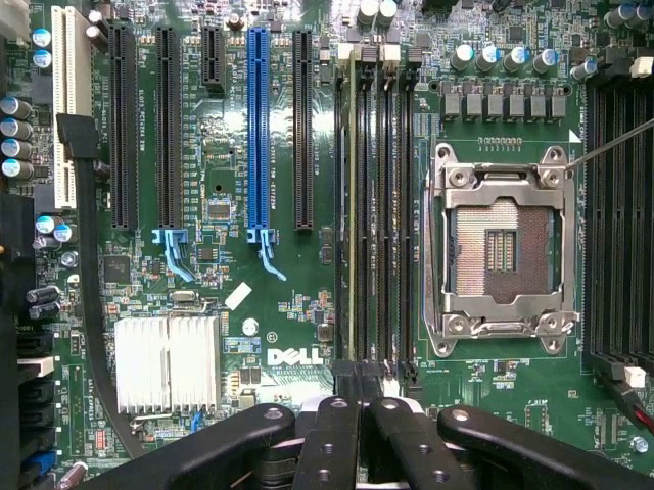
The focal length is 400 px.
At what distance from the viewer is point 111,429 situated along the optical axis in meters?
0.19

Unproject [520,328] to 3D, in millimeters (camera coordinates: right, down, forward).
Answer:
(94, 38, 192)

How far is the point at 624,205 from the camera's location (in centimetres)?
19.7

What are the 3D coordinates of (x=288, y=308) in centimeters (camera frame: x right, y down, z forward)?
(-1.8, 2.8, 19.0)

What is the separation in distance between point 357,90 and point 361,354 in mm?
124

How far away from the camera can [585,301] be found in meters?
0.20

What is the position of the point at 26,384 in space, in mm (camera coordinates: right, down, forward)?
(-135, 61, 179)

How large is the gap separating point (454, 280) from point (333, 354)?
0.07 meters

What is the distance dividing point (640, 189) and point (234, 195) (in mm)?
198

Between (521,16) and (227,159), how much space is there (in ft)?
0.52

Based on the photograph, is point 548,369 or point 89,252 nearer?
point 89,252

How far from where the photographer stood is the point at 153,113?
0.607ft

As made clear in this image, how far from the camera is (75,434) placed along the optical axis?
7.35 inches

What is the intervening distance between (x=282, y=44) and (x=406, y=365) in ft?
0.53

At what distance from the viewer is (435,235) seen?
0.631 feet

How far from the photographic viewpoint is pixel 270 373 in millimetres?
190

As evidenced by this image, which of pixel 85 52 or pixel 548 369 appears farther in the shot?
pixel 548 369

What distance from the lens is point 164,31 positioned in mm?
176

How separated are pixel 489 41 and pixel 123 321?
216 mm

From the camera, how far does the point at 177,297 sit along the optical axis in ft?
0.61
